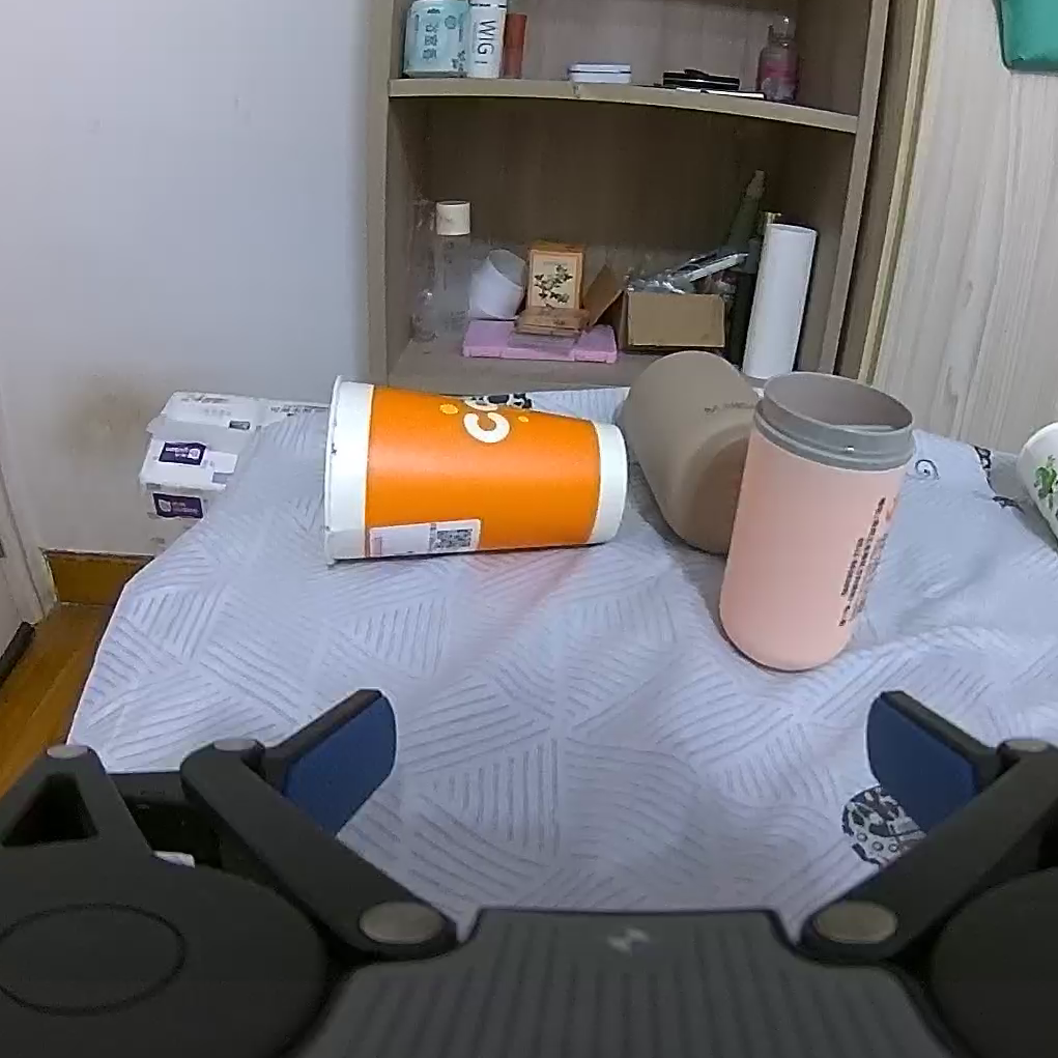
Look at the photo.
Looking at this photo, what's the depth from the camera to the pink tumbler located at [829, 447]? 25.8 cm
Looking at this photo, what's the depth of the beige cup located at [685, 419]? 37.0 cm
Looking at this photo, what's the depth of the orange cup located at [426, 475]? 32.0 cm
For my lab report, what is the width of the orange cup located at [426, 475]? 6.7 cm
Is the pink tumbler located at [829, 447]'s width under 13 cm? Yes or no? yes
